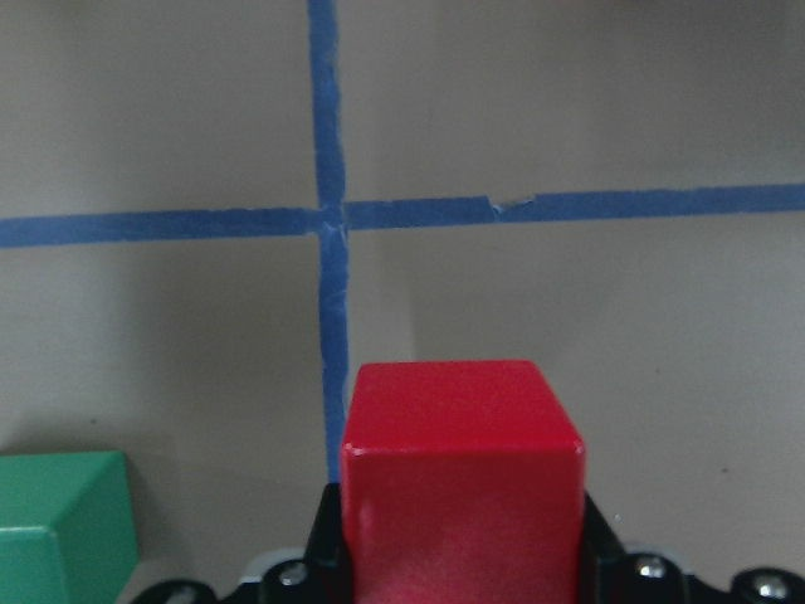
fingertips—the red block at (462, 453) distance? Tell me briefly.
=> approx 0.057 m
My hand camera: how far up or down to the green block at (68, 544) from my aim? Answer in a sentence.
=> Offset is 0.016 m down.
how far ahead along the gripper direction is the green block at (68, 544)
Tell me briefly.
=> 0.011 m ahead.
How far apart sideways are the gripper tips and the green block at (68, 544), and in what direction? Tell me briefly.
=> 0.113 m left or so.
